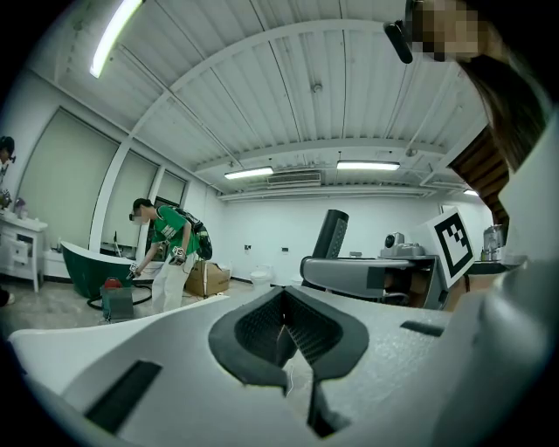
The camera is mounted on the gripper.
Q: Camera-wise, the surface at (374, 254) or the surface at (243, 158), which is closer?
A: the surface at (243, 158)
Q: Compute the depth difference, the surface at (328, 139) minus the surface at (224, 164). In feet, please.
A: -2.0 feet
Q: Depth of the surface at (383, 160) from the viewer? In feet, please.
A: 7.3 feet
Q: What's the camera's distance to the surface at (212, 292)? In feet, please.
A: 7.6 feet
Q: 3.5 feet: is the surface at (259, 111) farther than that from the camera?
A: yes
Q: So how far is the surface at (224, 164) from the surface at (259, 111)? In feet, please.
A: 4.7 feet
